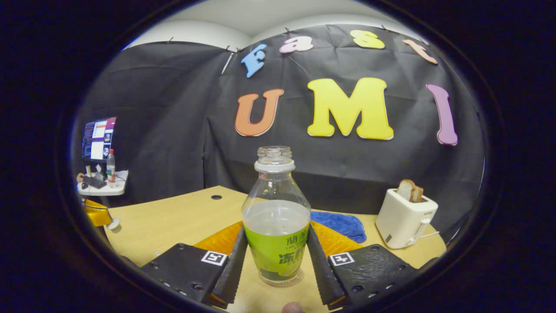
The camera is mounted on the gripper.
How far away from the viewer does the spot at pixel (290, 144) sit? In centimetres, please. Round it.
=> 62 cm
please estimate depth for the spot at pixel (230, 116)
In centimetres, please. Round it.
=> 87 cm
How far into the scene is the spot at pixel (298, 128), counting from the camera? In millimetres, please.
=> 604 mm
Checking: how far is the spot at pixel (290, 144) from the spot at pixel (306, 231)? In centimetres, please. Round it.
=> 54 cm
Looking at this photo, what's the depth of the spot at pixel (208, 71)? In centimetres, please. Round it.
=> 94 cm
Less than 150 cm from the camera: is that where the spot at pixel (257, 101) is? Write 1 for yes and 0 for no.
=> 1
